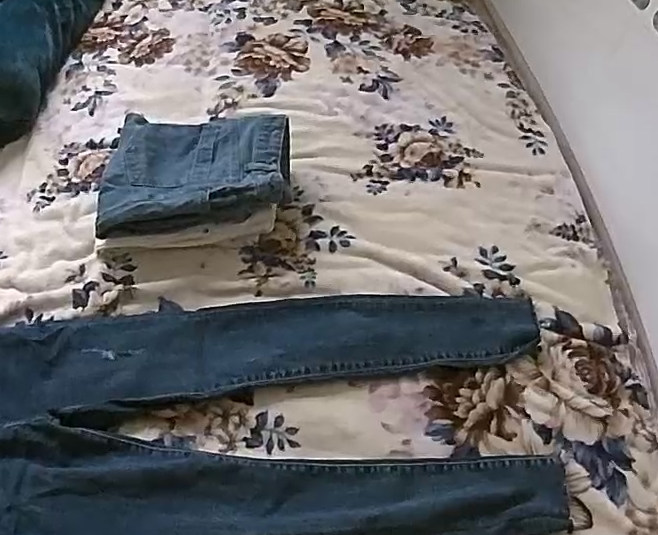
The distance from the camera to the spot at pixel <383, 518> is 642 millimeters.
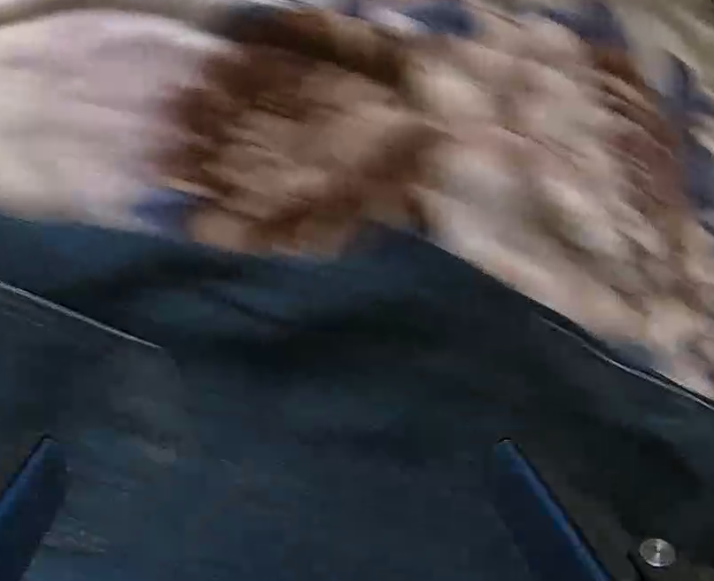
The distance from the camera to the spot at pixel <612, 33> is 295 millimeters.
